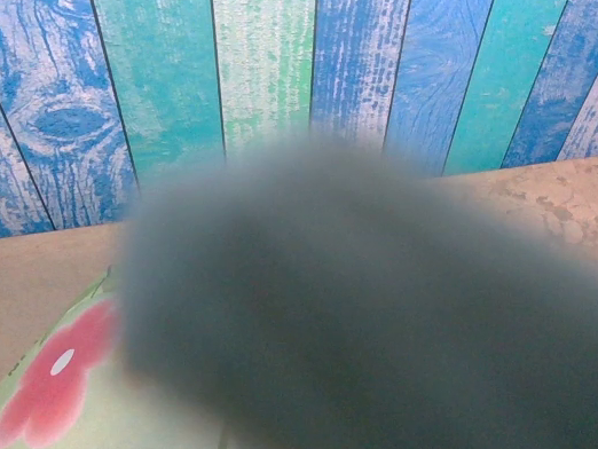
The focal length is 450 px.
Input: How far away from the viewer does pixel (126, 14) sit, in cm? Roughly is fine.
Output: Roughly 38 cm.
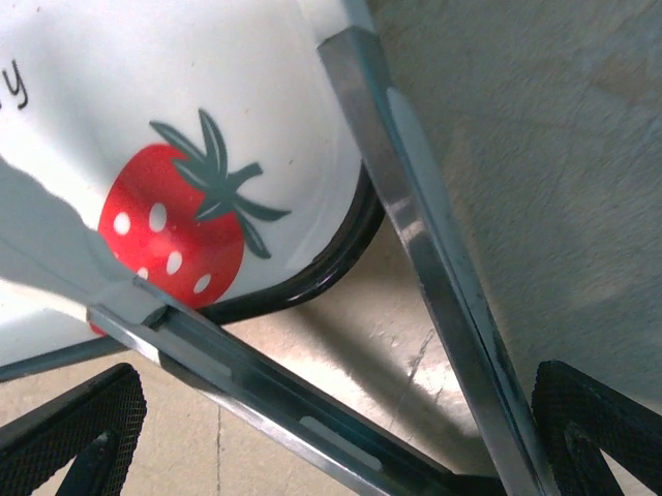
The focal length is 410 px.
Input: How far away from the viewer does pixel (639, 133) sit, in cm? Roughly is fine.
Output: Roughly 9 cm.
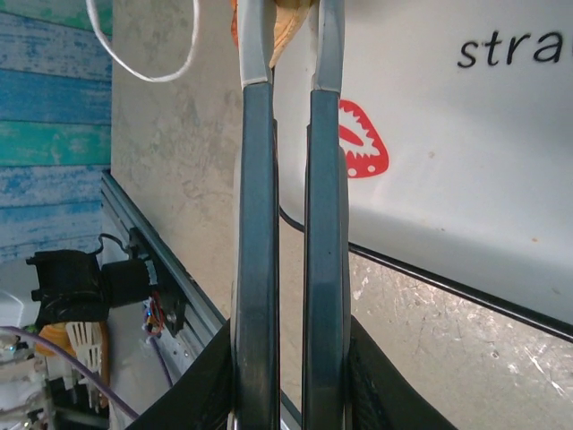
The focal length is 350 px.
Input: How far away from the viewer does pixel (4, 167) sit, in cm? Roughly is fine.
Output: Roughly 60 cm.
